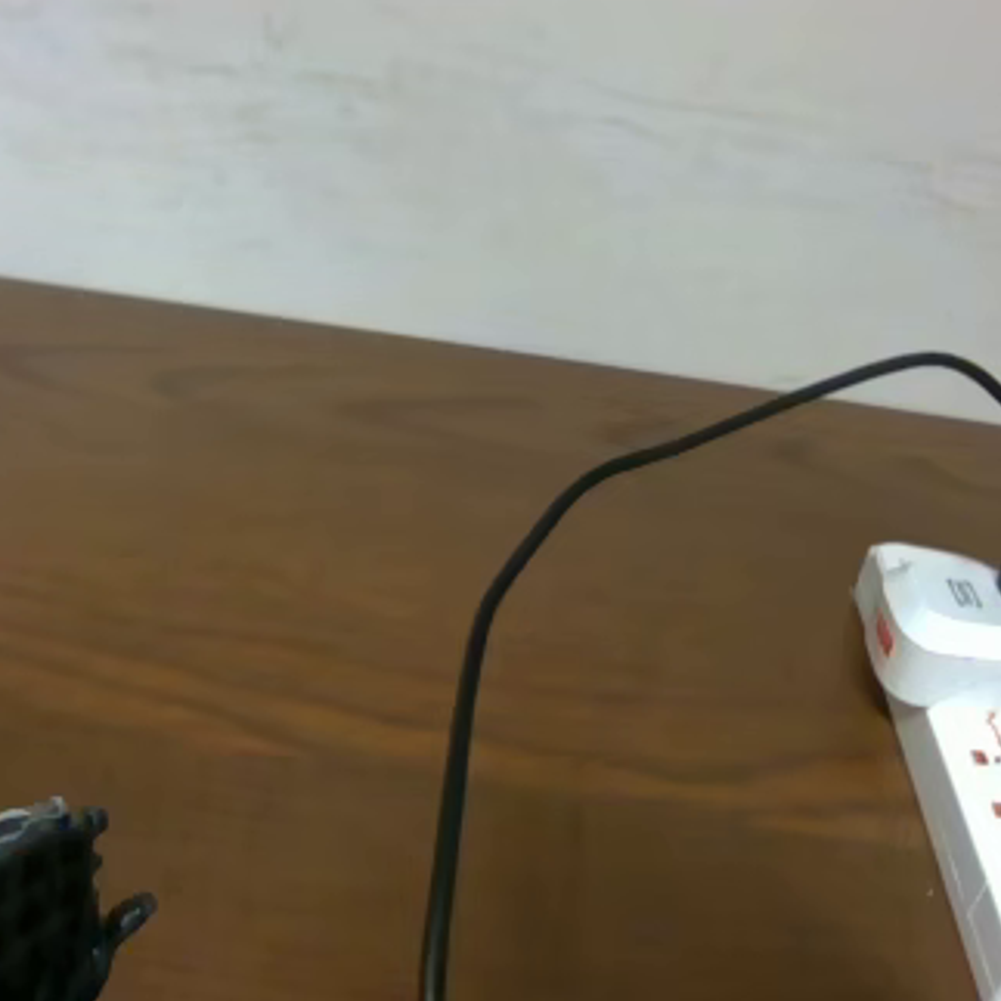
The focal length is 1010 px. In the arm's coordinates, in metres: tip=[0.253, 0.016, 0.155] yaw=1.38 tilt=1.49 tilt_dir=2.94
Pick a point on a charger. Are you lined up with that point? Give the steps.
Charger: at (974, 649)
Going straight down, the gripper lands: below the picture
Error right in the picture ~ 0.143 m
Error up in the picture ~ 0.197 m
Picture right, in the arm's axes = (cos(yaw), sin(yaw)) = (cos(1.38), sin(1.38)) = (0.190, 0.982)
Picture up, in the arm's axes = (-sin(yaw), cos(yaw)) = (-0.982, 0.190)
Move = error right * picture right + error up * picture up = 0.143 * (0.190, 0.982) + 0.197 * (-0.982, 0.190) = (-0.166, 0.178) m
New position = tip + move = (0.253, 0.016) + (-0.166, 0.178) = (0.087, 0.194) m
Distance to move = sqrt((-0.166)**2 + 0.178**2) = 0.243 m
Lined up (within 0.02 m)? 0.243 >= 0.02, so no
